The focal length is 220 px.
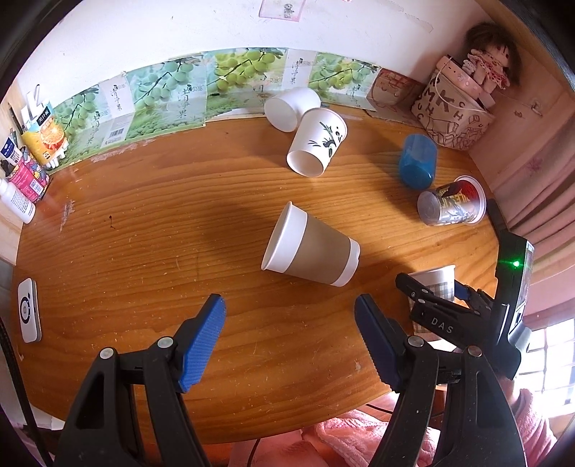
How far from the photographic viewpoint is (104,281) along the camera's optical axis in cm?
19.6

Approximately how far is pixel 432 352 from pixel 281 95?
0.36 meters

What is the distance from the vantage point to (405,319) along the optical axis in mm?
243

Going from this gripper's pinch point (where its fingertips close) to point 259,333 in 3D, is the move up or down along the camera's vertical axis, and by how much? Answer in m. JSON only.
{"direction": "down", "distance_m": 0.061}

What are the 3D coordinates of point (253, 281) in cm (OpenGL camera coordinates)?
(-3.7, -4.4, -23.3)

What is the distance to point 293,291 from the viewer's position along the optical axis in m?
0.24

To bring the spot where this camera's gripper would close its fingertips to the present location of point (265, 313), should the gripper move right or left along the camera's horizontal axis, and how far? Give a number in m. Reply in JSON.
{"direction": "left", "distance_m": 0.024}

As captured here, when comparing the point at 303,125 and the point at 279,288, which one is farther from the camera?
the point at 303,125

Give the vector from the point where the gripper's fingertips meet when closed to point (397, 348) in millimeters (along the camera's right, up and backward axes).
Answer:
(41, -6, 61)

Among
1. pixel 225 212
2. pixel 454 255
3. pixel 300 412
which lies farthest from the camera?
pixel 454 255

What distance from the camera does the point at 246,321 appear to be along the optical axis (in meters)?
0.21

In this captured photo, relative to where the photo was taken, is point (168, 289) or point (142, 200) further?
point (142, 200)

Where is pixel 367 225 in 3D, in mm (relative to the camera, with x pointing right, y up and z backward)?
(108, 20, -288)

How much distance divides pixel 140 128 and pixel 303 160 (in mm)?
304

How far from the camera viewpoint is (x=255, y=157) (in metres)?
0.30

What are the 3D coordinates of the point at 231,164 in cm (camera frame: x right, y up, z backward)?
(-7.9, 10.6, -29.0)

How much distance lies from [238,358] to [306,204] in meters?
0.20

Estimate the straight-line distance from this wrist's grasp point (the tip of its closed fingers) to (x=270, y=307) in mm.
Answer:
103

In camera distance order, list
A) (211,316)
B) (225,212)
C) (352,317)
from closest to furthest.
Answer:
1. (211,316)
2. (352,317)
3. (225,212)

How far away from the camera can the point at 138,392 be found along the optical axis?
157 millimetres

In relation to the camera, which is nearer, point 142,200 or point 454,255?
point 142,200

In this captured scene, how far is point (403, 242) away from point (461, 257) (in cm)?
14.4

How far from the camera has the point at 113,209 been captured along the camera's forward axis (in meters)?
0.23

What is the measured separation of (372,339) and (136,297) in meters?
0.24

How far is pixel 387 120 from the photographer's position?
41.8 cm

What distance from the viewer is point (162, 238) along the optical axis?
0.763 ft

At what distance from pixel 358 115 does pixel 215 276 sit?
416mm
